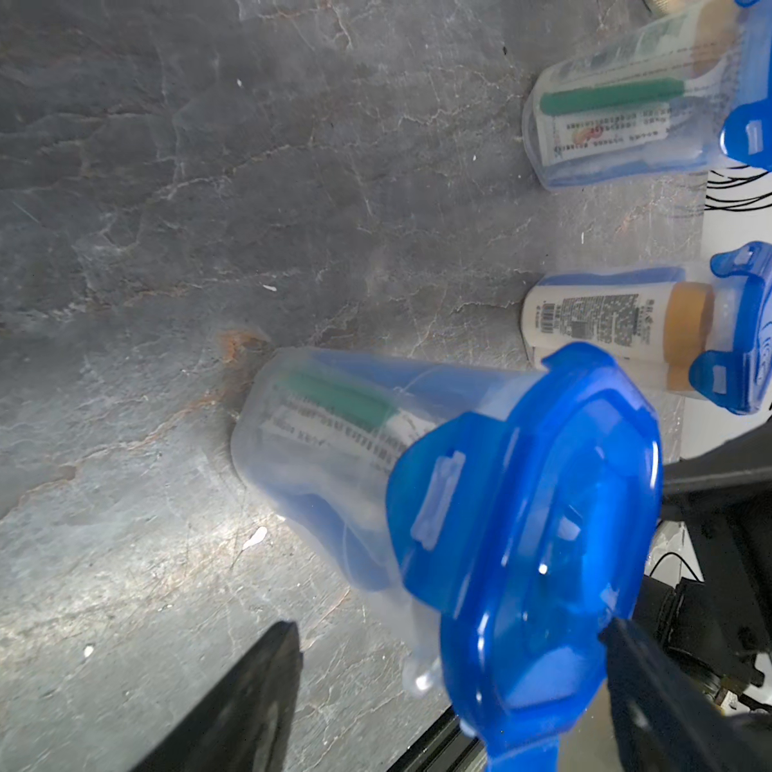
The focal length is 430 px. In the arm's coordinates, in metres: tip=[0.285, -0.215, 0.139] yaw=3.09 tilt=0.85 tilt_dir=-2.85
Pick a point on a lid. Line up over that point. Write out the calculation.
Lid: pixel (524, 534)
Spot straight below the gripper: (449, 635)
Gap right in the picture ~ 0.007 m
Gap up in the picture ~ 0.024 m
Picture right, in the arm's axes = (cos(yaw), sin(yaw)) = (cos(3.09), sin(3.09)) = (-0.999, 0.052)
Picture up, in the arm's axes = (-sin(yaw), cos(yaw)) = (-0.052, -0.999)
Move = gap right * picture right + gap up * picture up = 0.007 * (-0.999, 0.052) + 0.024 * (-0.052, -0.999) = (-0.008, -0.024) m
Goal = tip + move = (0.285, -0.215) + (-0.008, -0.024) = (0.277, -0.239) m
Length of the move = sqrt((-0.008)**2 + (-0.024)**2) = 0.025 m
Lined up to begin with (within 0.02 m)? 0.025 >= 0.02, so no
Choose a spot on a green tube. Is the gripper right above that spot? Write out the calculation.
Green tube: pixel (611, 99)
Spot straight below the gripper: (449, 635)
Gap right in the picture ~ 0.202 m
Gap up in the picture ~ 0.170 m
Picture right, in the arm's axes = (cos(yaw), sin(yaw)) = (cos(3.09), sin(3.09)) = (-0.999, 0.052)
Picture up, in the arm's axes = (-sin(yaw), cos(yaw)) = (-0.052, -0.999)
Move = gap right * picture right + gap up * picture up = 0.202 * (-0.999, 0.052) + 0.170 * (-0.052, -0.999) = (-0.211, -0.159) m
Goal = tip + move = (0.285, -0.215) + (-0.211, -0.159) = (0.074, -0.374) m
Length of the move = sqrt((-0.211)**2 + (-0.159)**2) = 0.264 m
Lined up (within 0.02 m)? 0.264 >= 0.02, so no
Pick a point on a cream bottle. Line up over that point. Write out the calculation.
Cream bottle: pixel (605, 321)
Spot straight below the gripper: (449, 635)
Gap right in the picture ~ 0.207 m
Gap up in the picture ~ 0.052 m
Picture right, in the arm's axes = (cos(yaw), sin(yaw)) = (cos(3.09), sin(3.09)) = (-0.999, 0.052)
Picture up, in the arm's axes = (-sin(yaw), cos(yaw)) = (-0.052, -0.999)
Move = gap right * picture right + gap up * picture up = 0.207 * (-0.999, 0.052) + 0.052 * (-0.052, -0.999) = (-0.209, -0.041) m
Goal = tip + move = (0.285, -0.215) + (-0.209, -0.041) = (0.076, -0.256) m
Length of the move = sqrt((-0.209)**2 + (-0.041)**2) = 0.213 m
Lined up to begin with (within 0.02 m)? 0.213 >= 0.02, so no
